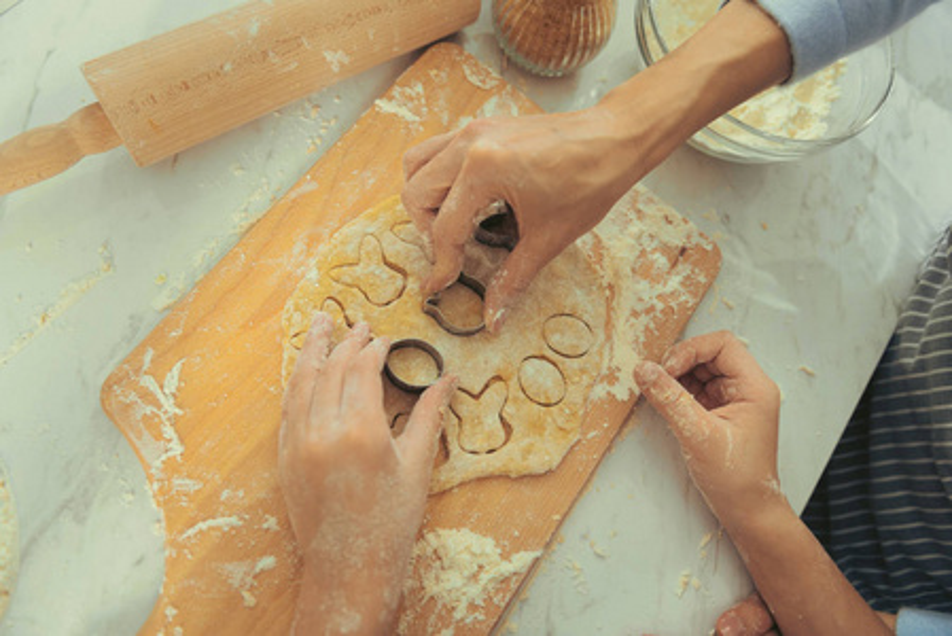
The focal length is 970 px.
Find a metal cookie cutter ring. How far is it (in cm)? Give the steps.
Pixel: (439, 314)
Endpoints: (437, 323), (482, 285)
Apparent size = √((482 − 437)² + (323 − 285)²) = 59 px
Real size ≈ 4.5 cm
Depth = focal length × real size / apparent size = 970 × 4.5 / 59 = 74.0 cm
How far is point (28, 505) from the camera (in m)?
0.71
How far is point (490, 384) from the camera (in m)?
0.75
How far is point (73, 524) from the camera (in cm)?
70.7
